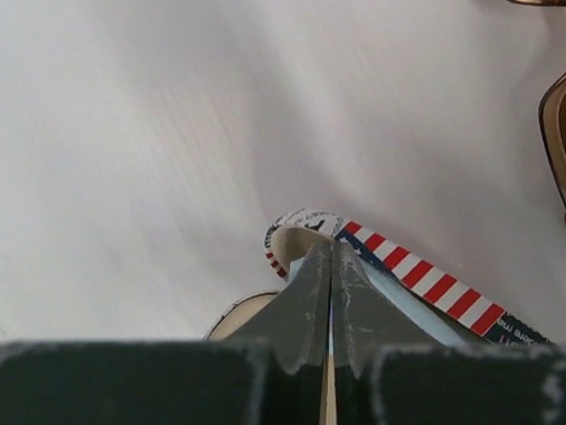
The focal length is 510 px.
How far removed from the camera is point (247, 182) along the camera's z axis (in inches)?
8.17

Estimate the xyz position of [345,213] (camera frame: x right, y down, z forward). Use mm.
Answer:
(24, 0, 198)

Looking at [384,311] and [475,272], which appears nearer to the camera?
[384,311]

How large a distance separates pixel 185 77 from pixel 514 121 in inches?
5.02

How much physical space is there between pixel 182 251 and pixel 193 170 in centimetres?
3.5

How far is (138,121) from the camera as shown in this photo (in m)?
0.217

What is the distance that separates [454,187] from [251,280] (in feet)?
0.299

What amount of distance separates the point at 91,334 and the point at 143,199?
0.072 metres

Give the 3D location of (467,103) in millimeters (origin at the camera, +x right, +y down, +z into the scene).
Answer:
(66, -39, 176)

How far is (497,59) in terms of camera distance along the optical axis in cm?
17.0

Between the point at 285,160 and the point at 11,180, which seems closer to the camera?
the point at 285,160

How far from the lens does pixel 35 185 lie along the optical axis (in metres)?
0.239

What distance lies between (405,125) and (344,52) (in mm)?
35

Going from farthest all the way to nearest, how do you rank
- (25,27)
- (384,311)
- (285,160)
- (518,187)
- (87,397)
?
1. (25,27)
2. (285,160)
3. (518,187)
4. (384,311)
5. (87,397)

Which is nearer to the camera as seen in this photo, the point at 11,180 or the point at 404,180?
the point at 404,180

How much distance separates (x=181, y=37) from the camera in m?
0.203

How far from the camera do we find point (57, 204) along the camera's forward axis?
0.238 m

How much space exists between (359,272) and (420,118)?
0.087m

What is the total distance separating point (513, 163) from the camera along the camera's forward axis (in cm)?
17.5

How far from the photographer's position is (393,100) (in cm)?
18.4

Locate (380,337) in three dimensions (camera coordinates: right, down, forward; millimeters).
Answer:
(15, 20, 80)

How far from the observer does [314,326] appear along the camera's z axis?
0.087 meters

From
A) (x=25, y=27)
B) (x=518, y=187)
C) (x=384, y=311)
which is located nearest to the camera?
(x=384, y=311)
